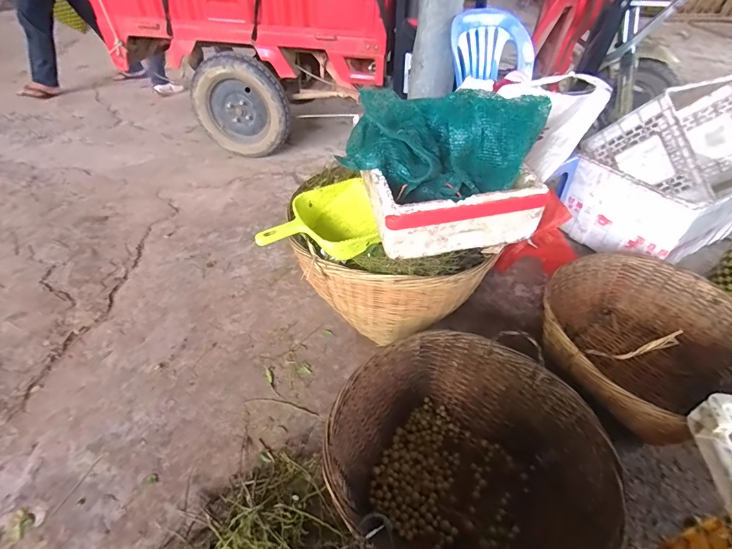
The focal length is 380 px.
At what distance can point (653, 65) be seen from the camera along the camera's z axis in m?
2.021

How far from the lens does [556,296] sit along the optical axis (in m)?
1.157

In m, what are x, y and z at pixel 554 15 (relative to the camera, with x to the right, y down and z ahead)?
(0.939, -1.288, 1.882)

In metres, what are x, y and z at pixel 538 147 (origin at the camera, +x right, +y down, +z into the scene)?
(0.421, -0.309, 0.923)

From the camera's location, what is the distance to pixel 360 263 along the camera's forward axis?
0.887 meters

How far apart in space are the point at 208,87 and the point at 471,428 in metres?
1.923

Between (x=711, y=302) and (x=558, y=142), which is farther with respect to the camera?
(x=711, y=302)

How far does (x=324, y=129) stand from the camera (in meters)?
2.455

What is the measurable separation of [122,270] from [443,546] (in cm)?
138.6

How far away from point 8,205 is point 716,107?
3.096 m

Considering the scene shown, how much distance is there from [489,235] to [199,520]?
847 mm

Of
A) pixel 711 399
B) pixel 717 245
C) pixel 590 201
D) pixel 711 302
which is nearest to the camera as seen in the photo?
pixel 711 399

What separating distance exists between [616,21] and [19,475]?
2490 millimetres

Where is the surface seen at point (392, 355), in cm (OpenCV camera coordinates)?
(6.3, 19.3, 89.4)

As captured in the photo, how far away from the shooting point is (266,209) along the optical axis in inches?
69.36

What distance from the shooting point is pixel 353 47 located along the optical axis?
5.356ft

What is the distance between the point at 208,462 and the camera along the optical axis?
0.885 meters

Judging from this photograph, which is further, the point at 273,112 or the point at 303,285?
the point at 273,112

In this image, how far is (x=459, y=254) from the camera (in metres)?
0.931

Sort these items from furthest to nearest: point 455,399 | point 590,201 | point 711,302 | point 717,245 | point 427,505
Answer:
point 717,245, point 590,201, point 711,302, point 455,399, point 427,505

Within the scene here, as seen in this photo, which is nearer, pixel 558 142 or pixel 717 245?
pixel 558 142

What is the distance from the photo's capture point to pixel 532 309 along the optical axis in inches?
49.64

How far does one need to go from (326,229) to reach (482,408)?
0.596 metres
